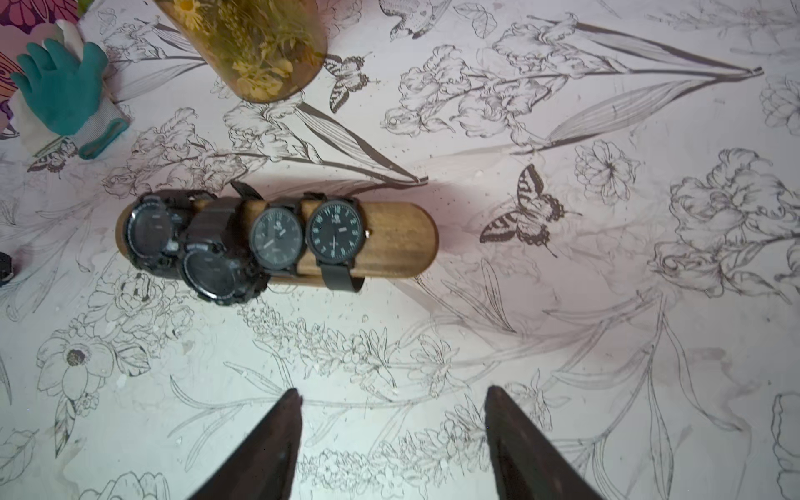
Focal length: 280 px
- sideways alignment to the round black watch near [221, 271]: Left by 11.9 centimetres.
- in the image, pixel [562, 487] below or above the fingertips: Below.
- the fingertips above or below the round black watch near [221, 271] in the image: Below.
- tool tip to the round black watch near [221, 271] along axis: 10.1 centimetres.
